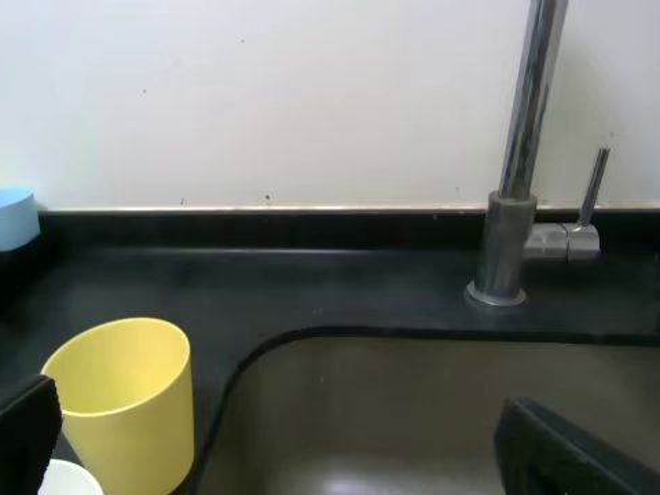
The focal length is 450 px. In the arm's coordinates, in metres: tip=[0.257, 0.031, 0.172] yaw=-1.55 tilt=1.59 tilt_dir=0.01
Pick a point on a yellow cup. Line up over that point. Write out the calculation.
Yellow cup: pixel (121, 392)
Going straight down, the gripper lands: below the picture
Offset right in the picture ≈ -0.106 m
Offset up in the picture ≈ 0.127 m
Picture right, in the arm's axes = (cos(yaw), sin(yaw)) = (cos(-1.55), sin(-1.55)) = (0.021, -1.000)
Picture up, in the arm's axes = (-sin(yaw), cos(yaw)) = (1.000, 0.021)
Move = offset right · picture right + offset up · picture up = -0.106 · (0.021, -1.000) + 0.127 · (1.000, 0.021) = (0.125, 0.109) m
Target = tip + move = (0.257, 0.031) + (0.125, 0.109) = (0.382, 0.140) m
Length of the move = √(0.125² + 0.109²) = 0.166 m
Lined up to begin with (within 0.02 m)? 0.166 ≥ 0.02, so no
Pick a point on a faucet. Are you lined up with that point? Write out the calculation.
Faucet: pixel (523, 165)
Going straight down, the gripper lands: below the picture
Offset right in the picture ≈ 0.180 m
Offset up in the picture ≈ 0.264 m
Picture right, in the arm's axes = (cos(yaw), sin(yaw)) = (cos(-1.55), sin(-1.55)) = (0.021, -1.000)
Picture up, in the arm's axes = (-sin(yaw), cos(yaw)) = (1.000, 0.021)
Move = offset right · picture right + offset up · picture up = 0.180 · (0.021, -1.000) + 0.264 · (1.000, 0.021) = (0.268, -0.174) m
Target = tip + move = (0.257, 0.031) + (0.268, -0.174) = (0.525, -0.143) m
Length of the move = √(0.268² + (-0.174)²) = 0.320 m
Lined up (within 0.02 m)? 0.320 ≥ 0.02, so no
